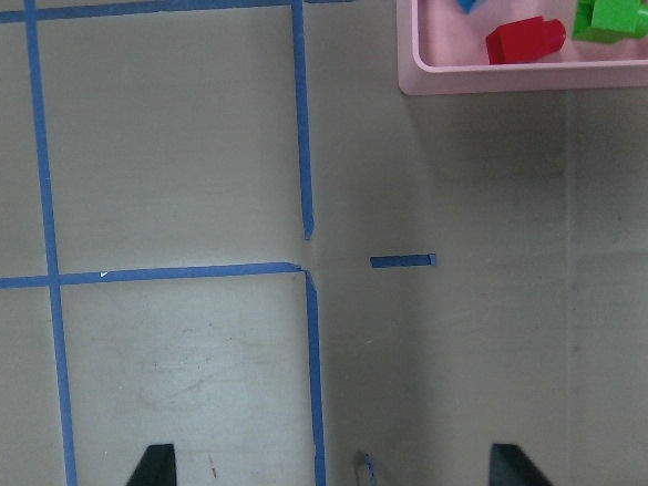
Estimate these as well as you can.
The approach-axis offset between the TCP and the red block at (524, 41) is 29.3 centimetres.
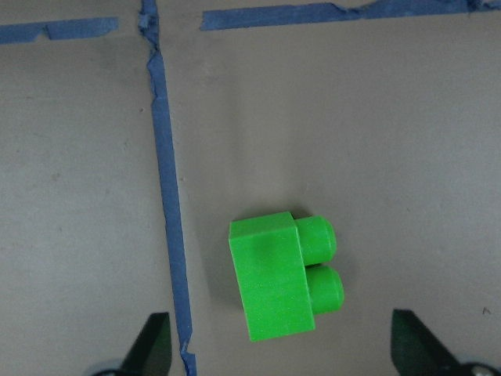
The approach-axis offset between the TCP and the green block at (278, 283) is 3.7 centimetres.
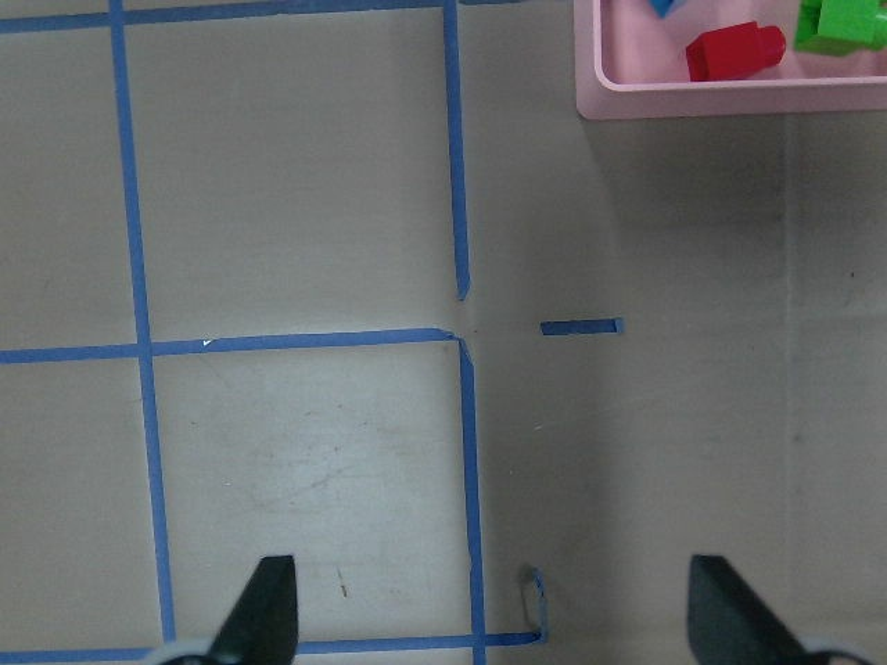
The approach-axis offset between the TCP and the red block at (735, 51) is 29.3 centimetres.
